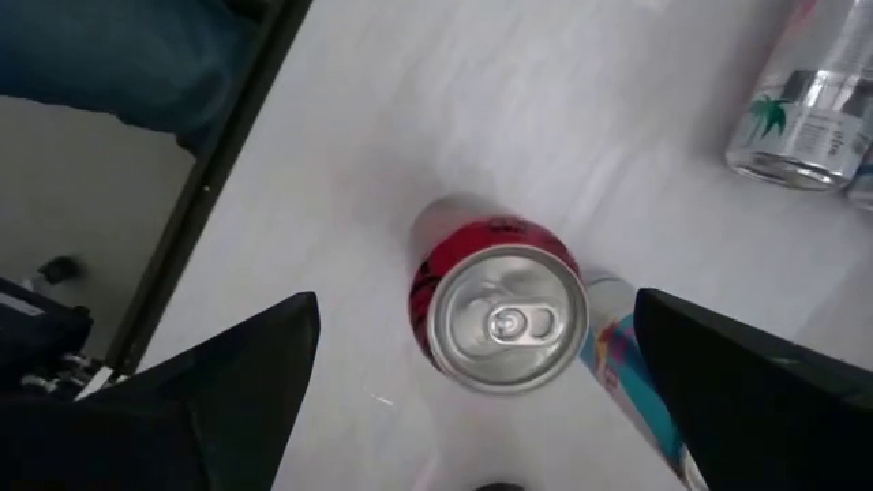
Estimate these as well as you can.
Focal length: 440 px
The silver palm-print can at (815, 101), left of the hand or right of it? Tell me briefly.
Right, that's it.
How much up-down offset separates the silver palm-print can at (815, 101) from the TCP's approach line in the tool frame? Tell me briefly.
0.05 m up.
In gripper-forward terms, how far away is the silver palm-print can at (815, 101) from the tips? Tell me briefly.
0.14 m or so.
